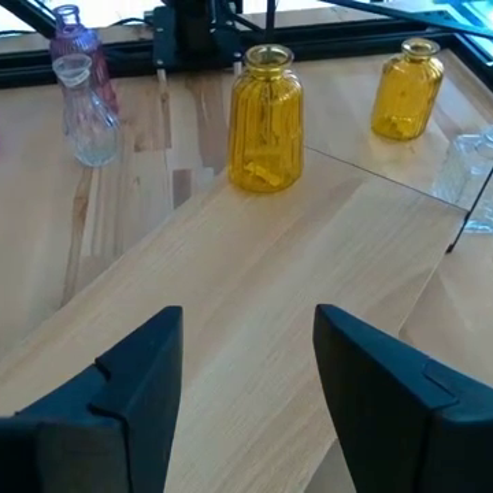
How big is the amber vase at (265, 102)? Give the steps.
Actual size ~ 11.6 cm
Endpoints: (265, 44), (265, 192)
Size in the image = 192 - 44 = 148 px
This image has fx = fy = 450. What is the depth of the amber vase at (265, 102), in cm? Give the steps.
Distance = focal length * actual size / size in the image = 450 * 11.6 / 148 = 35.3 cm
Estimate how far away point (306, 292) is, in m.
0.317
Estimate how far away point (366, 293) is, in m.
0.314
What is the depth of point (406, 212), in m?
0.364
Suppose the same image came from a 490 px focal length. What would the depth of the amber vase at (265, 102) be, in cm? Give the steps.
Distance = focal length * actual size / size in the image = 490 * 11.6 / 148 = 38.4 cm
